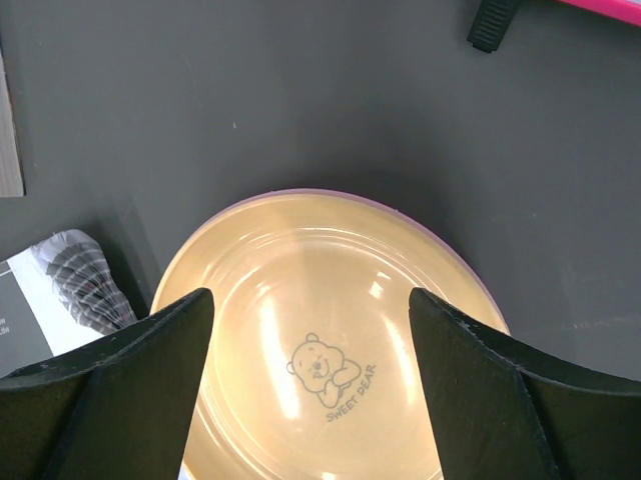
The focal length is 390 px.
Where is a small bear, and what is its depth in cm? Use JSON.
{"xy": [324, 370], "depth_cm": 21.5}
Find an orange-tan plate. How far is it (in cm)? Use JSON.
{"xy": [312, 394], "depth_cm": 22.0}
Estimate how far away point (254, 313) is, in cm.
22.0
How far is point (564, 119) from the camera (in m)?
0.169
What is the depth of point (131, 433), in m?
0.083
